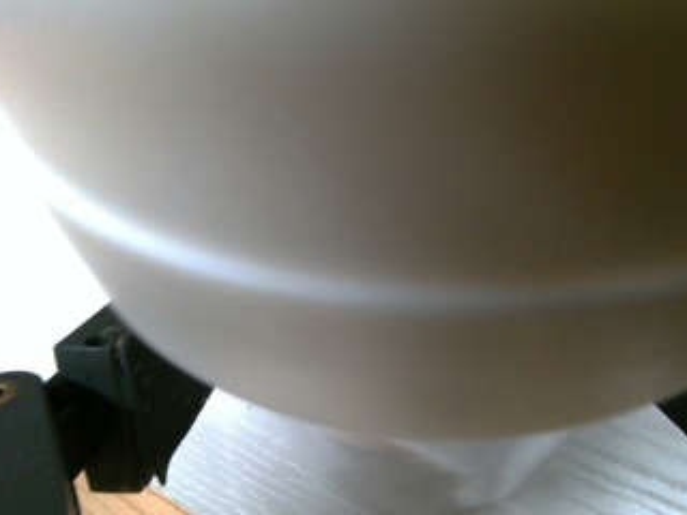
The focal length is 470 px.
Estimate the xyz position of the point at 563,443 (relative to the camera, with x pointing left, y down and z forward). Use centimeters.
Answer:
(-5.6, 4.7, 11.3)

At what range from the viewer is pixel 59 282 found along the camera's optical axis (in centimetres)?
16.7

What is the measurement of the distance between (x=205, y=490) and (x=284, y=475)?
0.020 meters

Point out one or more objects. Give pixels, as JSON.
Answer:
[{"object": "white bowl", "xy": [415, 202]}]

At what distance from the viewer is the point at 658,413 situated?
0.114 m

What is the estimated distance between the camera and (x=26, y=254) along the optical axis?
0.583 ft

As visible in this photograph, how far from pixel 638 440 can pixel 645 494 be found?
1.3cm

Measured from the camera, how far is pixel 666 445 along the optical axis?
0.109 m

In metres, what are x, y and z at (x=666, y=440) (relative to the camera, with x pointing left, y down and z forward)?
(-0.081, 0.046, 0.110)

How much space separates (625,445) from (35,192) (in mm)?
227

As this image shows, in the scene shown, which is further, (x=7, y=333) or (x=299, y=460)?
(x=7, y=333)

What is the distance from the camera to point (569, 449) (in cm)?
11.2

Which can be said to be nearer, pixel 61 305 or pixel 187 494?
pixel 187 494

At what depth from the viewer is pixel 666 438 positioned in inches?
4.33

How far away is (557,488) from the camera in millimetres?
106

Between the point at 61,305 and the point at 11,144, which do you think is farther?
the point at 11,144

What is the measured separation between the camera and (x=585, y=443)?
11.2cm

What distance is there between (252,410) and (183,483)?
0.076 feet
